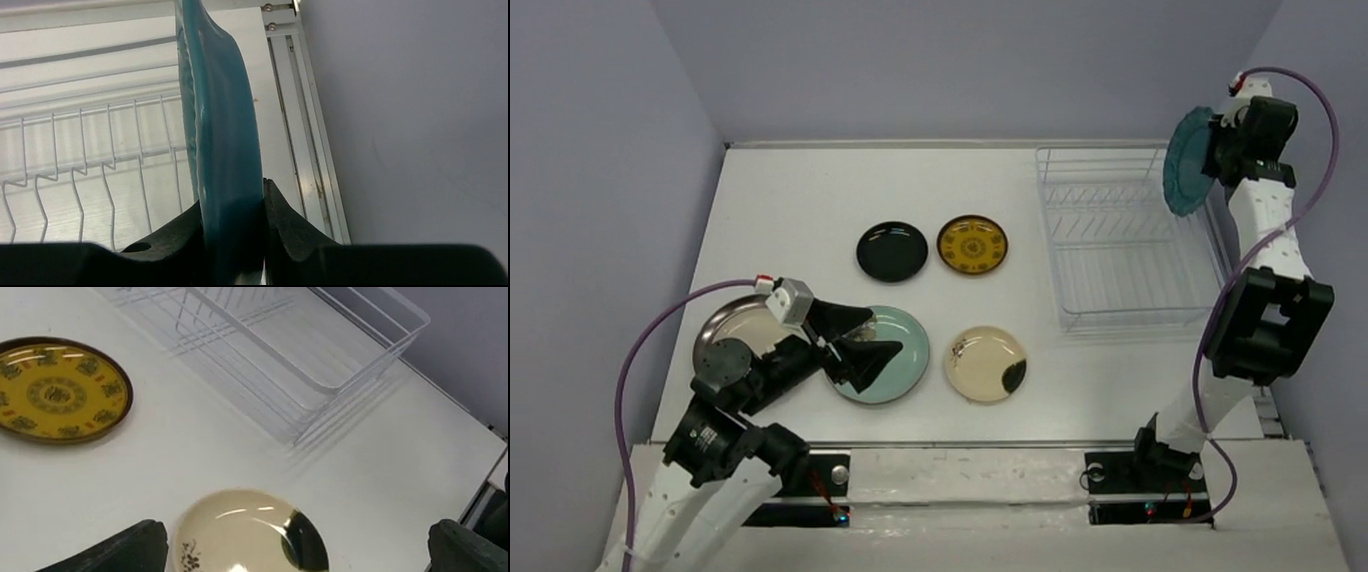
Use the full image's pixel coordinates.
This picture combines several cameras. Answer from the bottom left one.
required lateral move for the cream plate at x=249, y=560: Left.
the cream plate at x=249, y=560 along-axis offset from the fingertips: 144 mm.
